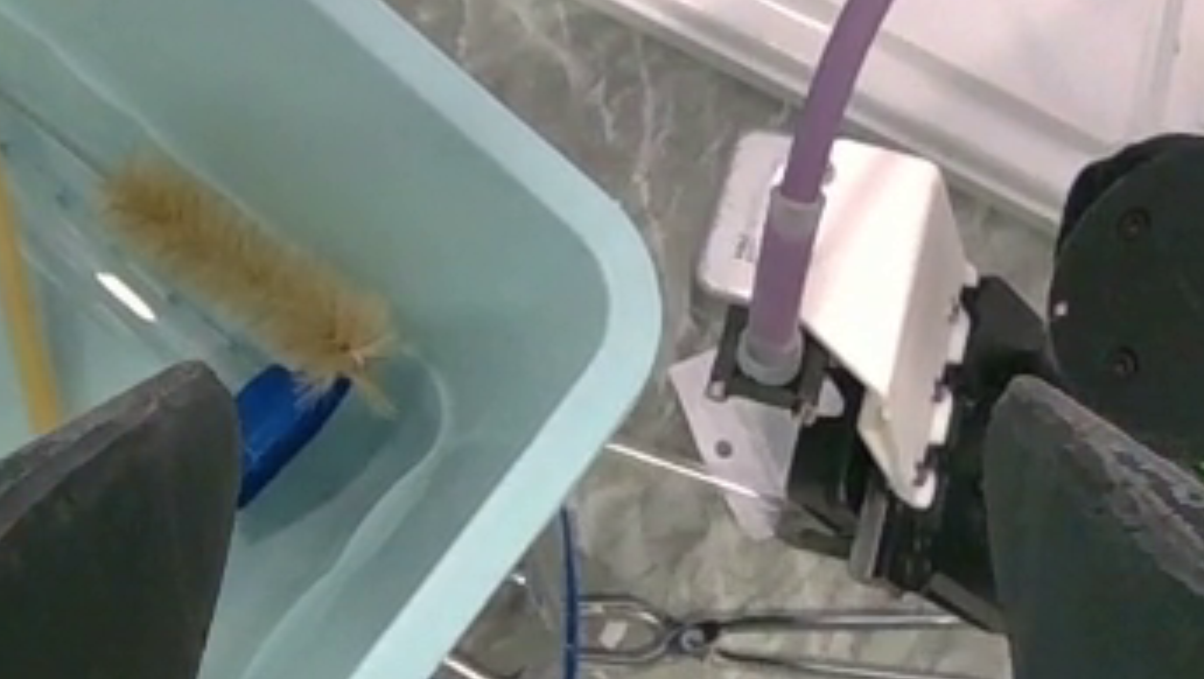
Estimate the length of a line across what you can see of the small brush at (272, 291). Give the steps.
True size ~ 8.3 cm
Edges: (110, 182), (377, 362)
Size in pixels = sqrt((377 - 110)**2 + (362 - 182)**2) = 322 px
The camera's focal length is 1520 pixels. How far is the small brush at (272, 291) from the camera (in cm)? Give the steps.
Distance = focal length * true size / size in pixels = 1520 * 8.3 / 322 = 39.2 cm
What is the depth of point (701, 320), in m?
0.475
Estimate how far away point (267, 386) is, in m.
0.374
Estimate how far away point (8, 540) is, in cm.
9.9
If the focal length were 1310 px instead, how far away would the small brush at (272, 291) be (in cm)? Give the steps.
Distance = focal length * true size / size in pixels = 1310 * 8.3 / 322 = 33.8 cm
